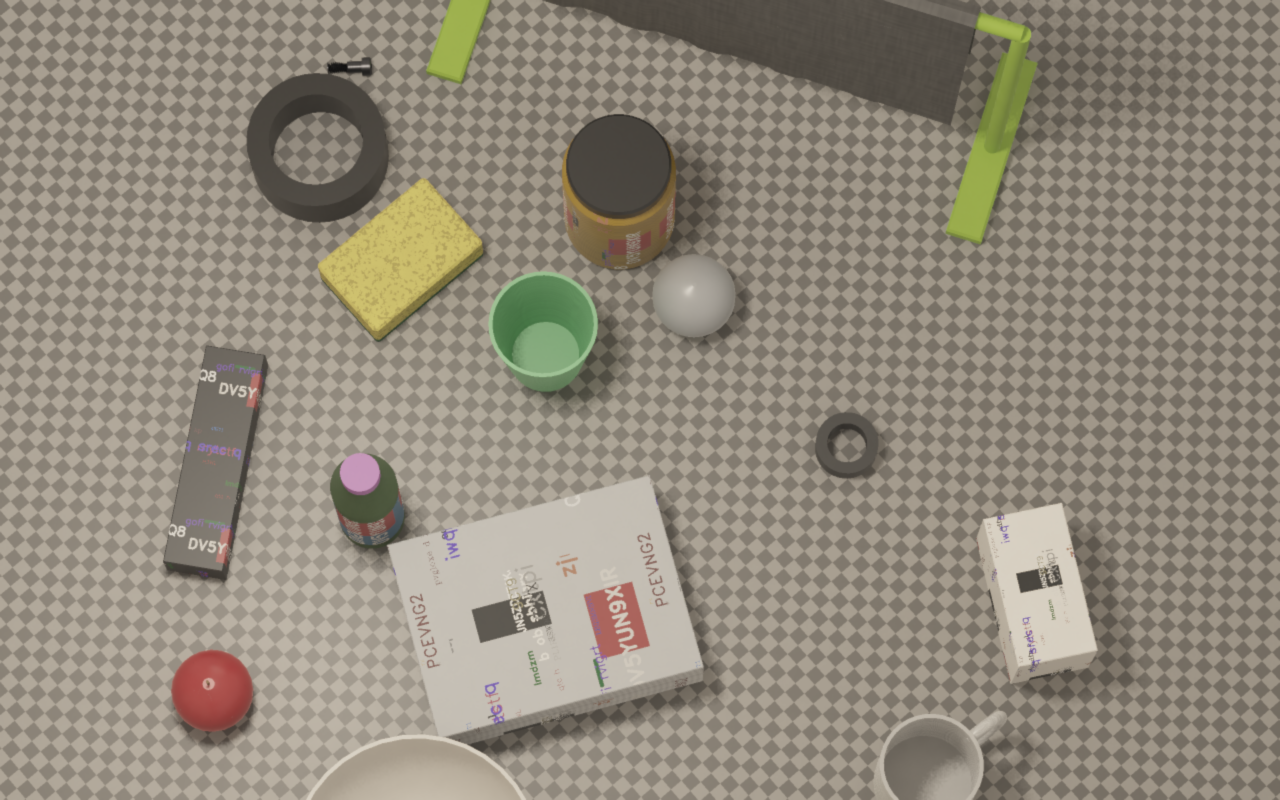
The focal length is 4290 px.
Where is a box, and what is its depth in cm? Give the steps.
Position in the image: (546, 612)
Endpoints: (415, 648), (677, 578)
Apparent size = √((677 − 415)² + (648 − 578)²) = 271 px
Physical size ≈ 21.1 cm
Distance from the camera = focal length × physical size ÷ apparent size = 4290 × 21.1 ÷ 271 = 334.0 cm
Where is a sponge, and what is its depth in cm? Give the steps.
Position in the image: (400, 259)
Endpoints: (345, 306), (456, 213)
Apparent size = √((456 − 345)² + (306 − 213)²) = 145 px
Physical size ≈ 11.7 cm
Distance from the camera = focal length × physical size ÷ apparent size = 4290 × 11.7 ÷ 145 = 346.2 cm
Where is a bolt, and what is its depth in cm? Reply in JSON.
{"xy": [352, 67], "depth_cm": 350.8}
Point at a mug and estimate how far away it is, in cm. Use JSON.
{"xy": [933, 758], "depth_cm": 338.0}
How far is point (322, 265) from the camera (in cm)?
344.2
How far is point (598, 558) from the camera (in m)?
3.360
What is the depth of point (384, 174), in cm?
349.1
